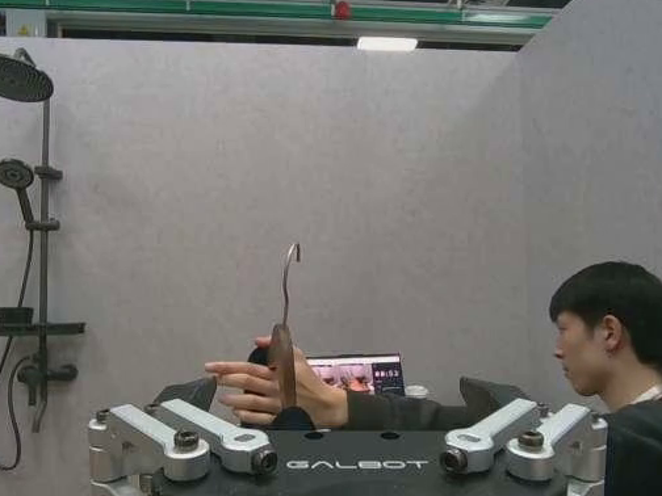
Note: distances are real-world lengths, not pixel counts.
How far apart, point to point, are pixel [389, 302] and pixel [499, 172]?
68 centimeters.
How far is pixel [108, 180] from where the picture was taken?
185 centimeters.
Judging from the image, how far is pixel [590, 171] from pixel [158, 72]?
154 centimeters.
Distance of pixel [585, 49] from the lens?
167 centimeters.
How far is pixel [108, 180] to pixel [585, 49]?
167 centimeters.
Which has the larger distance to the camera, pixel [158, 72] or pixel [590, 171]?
Pixel [158, 72].
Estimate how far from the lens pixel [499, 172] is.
205 centimeters.
